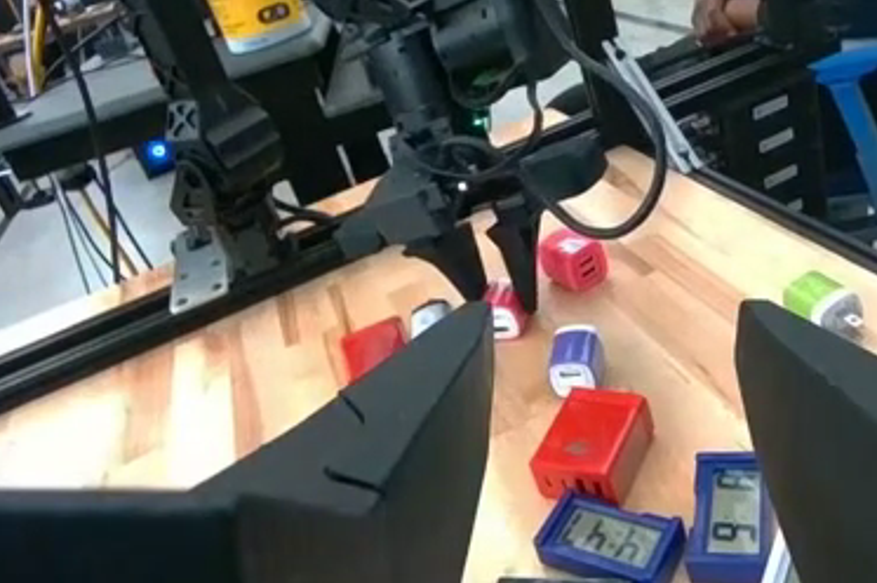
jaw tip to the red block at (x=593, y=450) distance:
28.8 cm.
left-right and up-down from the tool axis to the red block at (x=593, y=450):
Right: 1.1 cm; down: 19.2 cm.
